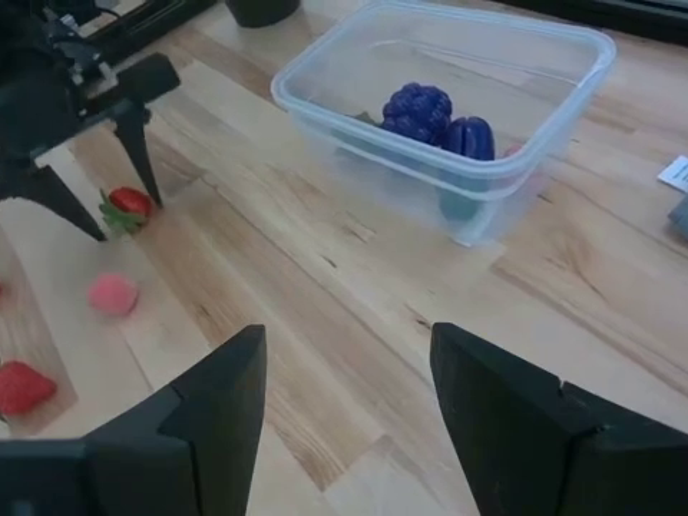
Which is the closer of the two, pixel (60, 205) or pixel (490, 334)?
pixel (490, 334)
Estimate the distance between the camera and pixel (680, 394). Answer in millimetres.
228
depth of pixel (7, 301)
Answer in millimetres.
352
What's the depth to pixel (486, 109) (millimetres)?
373
quick q: pixel (360, 159) farther from cam than pixel (274, 423)? (yes/no)
yes
